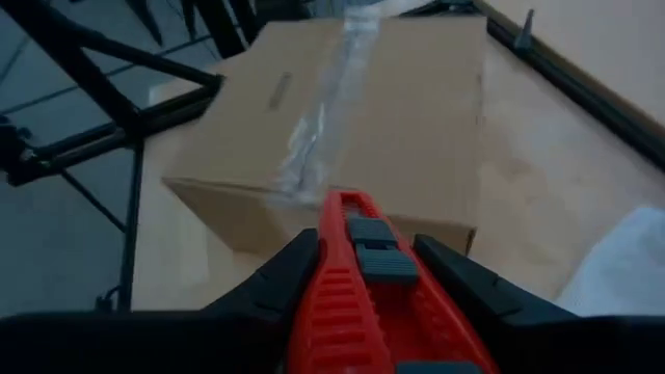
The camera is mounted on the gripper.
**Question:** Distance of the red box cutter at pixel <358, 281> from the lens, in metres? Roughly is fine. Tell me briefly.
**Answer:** I'd estimate 0.07 m.

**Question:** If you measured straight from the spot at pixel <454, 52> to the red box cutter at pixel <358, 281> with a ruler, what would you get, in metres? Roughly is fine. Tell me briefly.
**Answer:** Looks like 0.37 m.

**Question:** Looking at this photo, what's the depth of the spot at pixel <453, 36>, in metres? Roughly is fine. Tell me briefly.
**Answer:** Approximately 0.39 m.

